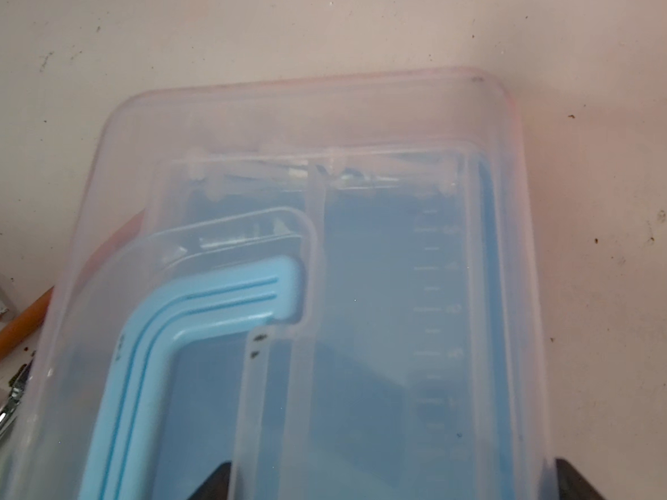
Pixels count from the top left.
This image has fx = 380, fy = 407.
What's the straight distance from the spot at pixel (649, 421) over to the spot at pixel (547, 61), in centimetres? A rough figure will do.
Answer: ~22 cm
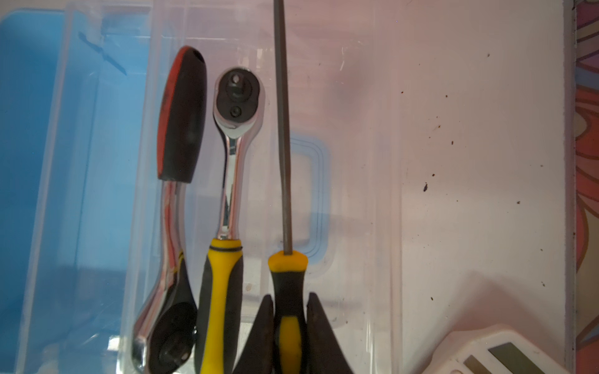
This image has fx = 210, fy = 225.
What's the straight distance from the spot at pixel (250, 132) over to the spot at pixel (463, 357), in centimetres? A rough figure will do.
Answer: ~25 cm
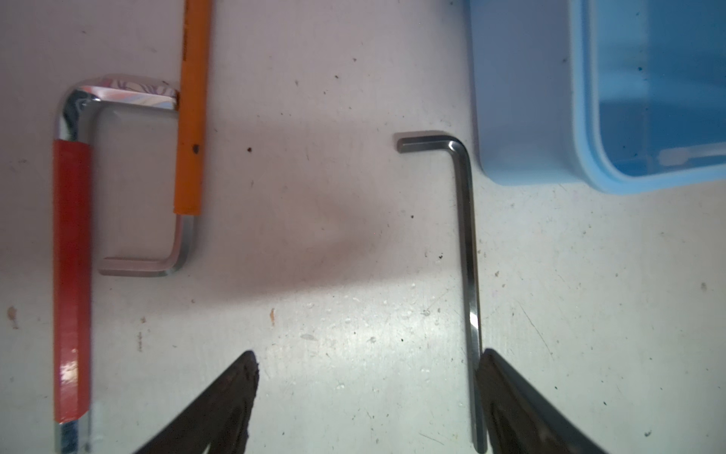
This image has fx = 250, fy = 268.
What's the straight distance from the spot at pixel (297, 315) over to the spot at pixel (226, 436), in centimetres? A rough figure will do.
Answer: ~7 cm
